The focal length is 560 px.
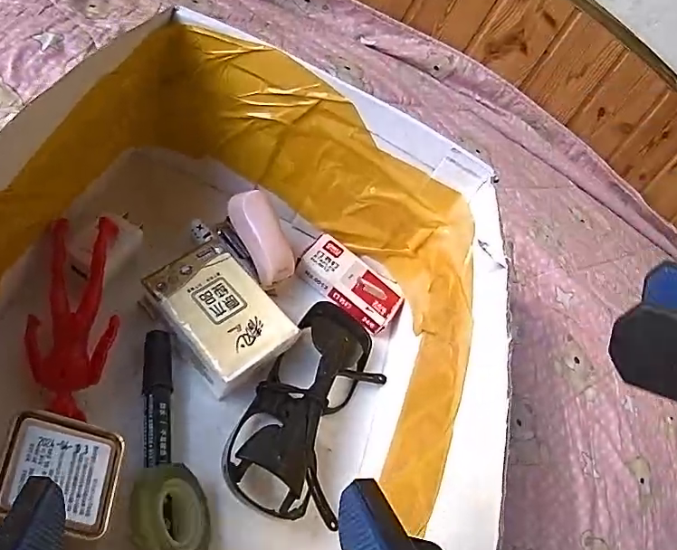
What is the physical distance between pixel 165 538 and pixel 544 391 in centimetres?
33.0

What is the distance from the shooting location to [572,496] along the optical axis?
0.380 metres

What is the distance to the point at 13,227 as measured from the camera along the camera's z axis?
0.754ft

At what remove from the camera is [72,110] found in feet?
0.794

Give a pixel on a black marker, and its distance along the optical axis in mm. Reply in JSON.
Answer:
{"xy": [157, 418], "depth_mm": 254}

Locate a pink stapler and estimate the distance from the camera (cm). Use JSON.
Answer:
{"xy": [261, 237], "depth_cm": 33.0}

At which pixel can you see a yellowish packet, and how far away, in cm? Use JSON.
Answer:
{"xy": [224, 314], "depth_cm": 29.0}

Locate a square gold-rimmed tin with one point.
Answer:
(61, 477)

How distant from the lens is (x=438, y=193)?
1.170 feet

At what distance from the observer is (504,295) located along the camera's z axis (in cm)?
25.2

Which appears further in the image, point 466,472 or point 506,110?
point 506,110

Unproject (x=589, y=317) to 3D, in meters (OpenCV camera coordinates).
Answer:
(0.266, 0.036, 0.541)

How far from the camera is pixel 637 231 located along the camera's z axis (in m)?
0.800

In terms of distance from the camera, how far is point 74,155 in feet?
0.879

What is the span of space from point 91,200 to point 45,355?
4.59 inches

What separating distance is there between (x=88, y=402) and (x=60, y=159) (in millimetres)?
125

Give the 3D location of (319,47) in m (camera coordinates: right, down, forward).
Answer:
(-0.010, -0.260, 0.601)

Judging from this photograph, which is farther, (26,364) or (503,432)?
(26,364)

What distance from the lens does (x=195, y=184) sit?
374mm

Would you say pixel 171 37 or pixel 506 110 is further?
pixel 506 110

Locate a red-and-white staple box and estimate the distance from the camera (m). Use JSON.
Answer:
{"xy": [356, 282], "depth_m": 0.372}

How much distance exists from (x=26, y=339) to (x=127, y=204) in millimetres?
125
